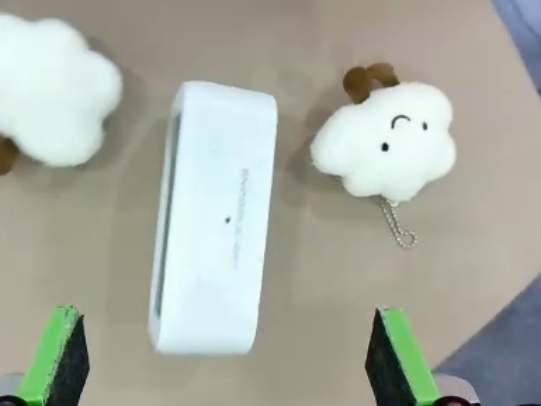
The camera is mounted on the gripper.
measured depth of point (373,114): 11.7 inches
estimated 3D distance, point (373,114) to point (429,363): 7.3 inches
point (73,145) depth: 10.0 inches
